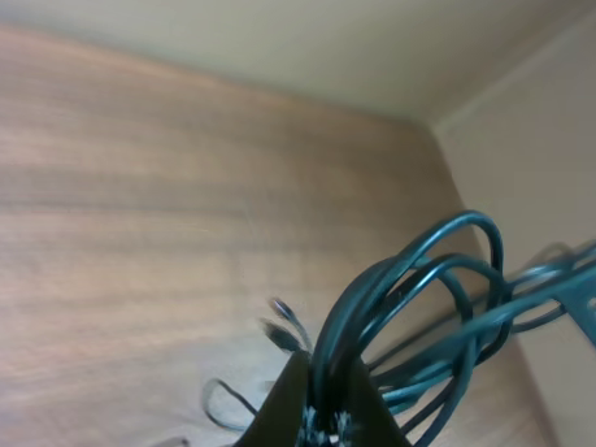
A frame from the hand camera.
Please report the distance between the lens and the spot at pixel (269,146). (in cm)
Roughly 66.1 cm from the viewpoint.
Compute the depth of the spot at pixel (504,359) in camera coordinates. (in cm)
The depth is 76.2 cm.
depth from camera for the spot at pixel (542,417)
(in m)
It's 0.752 m away.
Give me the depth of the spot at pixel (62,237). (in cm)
Roughly 44.2 cm.
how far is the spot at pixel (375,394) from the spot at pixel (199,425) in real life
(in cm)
Roughly 41.8 cm.
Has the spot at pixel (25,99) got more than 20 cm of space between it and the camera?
Yep.
